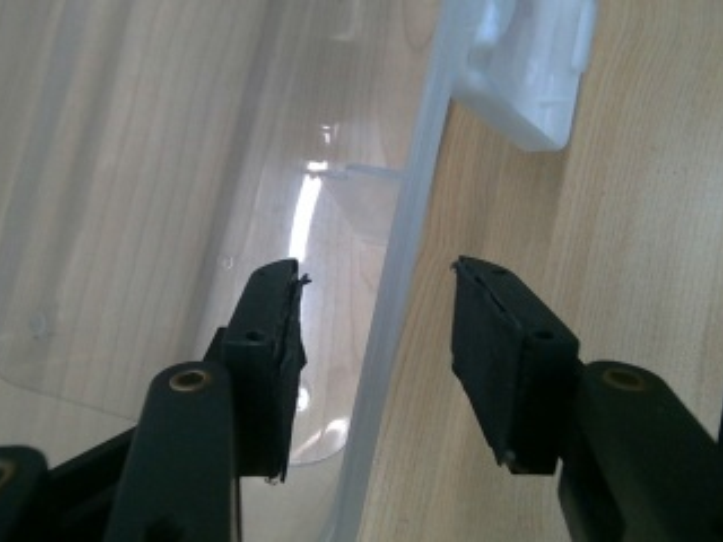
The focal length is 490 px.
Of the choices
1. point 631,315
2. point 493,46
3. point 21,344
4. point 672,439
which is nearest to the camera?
point 672,439

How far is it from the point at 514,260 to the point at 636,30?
0.098 metres

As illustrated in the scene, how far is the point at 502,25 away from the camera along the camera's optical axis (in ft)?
0.337

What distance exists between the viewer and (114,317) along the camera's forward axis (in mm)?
200

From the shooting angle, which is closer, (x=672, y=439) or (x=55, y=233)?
(x=672, y=439)

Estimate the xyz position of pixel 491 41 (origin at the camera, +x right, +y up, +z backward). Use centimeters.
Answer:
(2.6, 4.7, -10.1)

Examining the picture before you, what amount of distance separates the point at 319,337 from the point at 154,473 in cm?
13.7

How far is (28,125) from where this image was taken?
0.213 meters

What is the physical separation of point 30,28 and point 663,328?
0.296m

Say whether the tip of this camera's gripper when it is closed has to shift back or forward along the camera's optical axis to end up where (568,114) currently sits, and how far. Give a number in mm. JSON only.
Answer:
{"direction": "forward", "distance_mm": 27}

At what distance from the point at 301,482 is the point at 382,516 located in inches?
1.29

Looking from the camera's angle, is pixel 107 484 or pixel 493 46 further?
pixel 493 46

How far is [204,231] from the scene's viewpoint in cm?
20.0

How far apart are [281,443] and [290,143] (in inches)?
5.78

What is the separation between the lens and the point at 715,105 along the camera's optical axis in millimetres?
185

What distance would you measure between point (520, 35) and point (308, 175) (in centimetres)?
9.4

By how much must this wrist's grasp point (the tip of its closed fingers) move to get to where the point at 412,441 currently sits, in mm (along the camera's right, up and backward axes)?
(17, -56, -70)

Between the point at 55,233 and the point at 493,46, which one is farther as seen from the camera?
the point at 55,233

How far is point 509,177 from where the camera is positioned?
19.0 cm

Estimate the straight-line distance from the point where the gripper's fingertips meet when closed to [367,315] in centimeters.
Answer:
7.7

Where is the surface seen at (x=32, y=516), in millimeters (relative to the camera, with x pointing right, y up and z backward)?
(-36, -27, -51)

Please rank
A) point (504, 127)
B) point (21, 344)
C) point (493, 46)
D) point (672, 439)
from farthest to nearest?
point (21, 344) → point (504, 127) → point (493, 46) → point (672, 439)

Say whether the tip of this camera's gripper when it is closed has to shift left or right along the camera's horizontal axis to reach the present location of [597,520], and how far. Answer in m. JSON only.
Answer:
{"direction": "right", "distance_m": 0.030}

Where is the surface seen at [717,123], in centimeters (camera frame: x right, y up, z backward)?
(12.7, 5.3, -18.4)

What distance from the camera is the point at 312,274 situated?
19.4 centimetres

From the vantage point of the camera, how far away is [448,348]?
18.6cm

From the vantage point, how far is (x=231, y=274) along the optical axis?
19.7 cm
